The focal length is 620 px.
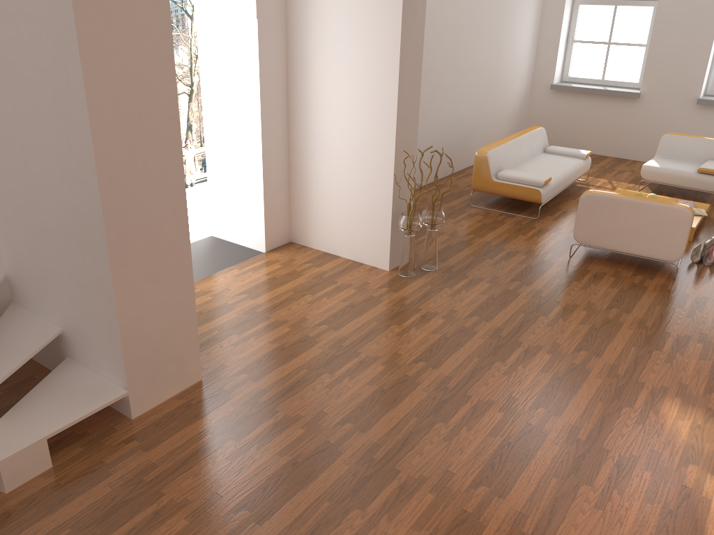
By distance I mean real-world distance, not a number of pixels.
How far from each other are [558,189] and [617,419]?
4.08 metres

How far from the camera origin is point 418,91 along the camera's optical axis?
5.00 m

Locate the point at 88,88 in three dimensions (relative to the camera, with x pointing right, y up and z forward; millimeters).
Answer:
(-1175, 784, 2709)

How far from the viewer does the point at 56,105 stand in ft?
9.39

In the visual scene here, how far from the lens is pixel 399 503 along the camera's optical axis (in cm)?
288

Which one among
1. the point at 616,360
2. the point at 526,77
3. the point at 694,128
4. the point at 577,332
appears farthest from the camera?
the point at 526,77

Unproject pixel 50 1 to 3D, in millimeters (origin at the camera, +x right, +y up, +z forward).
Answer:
(-1308, 1136, 2640)

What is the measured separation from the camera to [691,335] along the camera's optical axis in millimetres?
4439

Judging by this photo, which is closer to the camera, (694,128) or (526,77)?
(694,128)

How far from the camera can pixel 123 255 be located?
308 cm

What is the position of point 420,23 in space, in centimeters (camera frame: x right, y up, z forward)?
(49, 189, 477)

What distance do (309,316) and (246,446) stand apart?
1464 mm

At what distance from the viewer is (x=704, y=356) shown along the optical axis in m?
4.18

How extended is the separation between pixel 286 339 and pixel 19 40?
233 cm

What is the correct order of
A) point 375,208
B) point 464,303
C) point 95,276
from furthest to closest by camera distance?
point 375,208 → point 464,303 → point 95,276

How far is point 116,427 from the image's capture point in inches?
131

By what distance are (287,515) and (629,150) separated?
8.57 metres

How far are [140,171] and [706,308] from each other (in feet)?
14.1

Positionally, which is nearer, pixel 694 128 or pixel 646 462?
pixel 646 462

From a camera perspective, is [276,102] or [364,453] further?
[276,102]

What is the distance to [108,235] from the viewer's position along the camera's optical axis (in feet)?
9.77

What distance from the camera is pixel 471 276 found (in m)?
5.30

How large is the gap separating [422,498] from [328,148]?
3255mm
